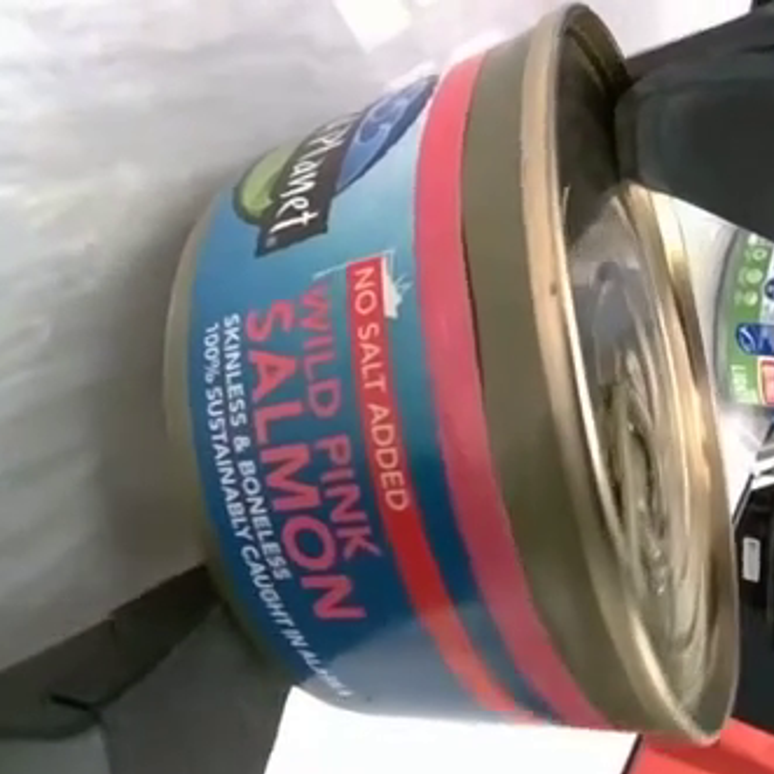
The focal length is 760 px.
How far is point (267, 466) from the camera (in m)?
0.078
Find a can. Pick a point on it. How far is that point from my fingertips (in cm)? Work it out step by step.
Where the fingertips would meet: at (554, 560), depth ≈ 11.0 cm
Can: at (438, 382), depth ≈ 7.0 cm
Ahead = object depth - fingertip depth = 7.0 - 11.0 = -4.0 cm
Right of the fingertips ≈ -1.4 cm
Down from the fingertips ≈ -2.3 cm
Straight-line distance = √(ahead² + right² + down²) = √((-4.0)² + (-1.4)² + (-2.3)²) = 4.8 cm
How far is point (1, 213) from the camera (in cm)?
7.8
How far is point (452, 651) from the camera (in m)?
0.079
